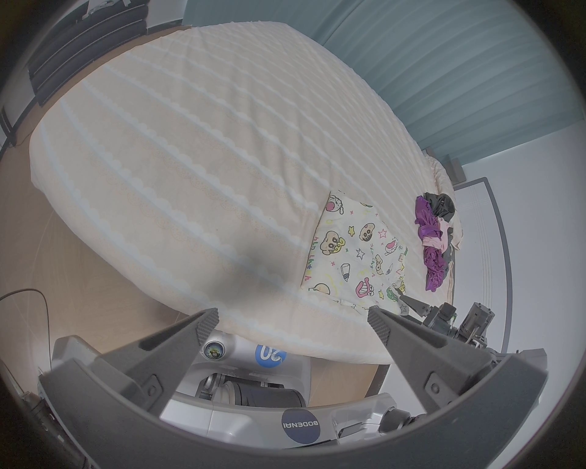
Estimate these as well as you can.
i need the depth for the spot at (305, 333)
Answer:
25.3 cm
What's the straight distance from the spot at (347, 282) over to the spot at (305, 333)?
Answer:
11.8 cm
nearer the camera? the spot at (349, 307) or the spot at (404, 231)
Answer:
the spot at (349, 307)
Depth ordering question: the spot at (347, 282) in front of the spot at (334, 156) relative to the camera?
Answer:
yes
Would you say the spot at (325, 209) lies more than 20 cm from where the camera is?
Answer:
yes
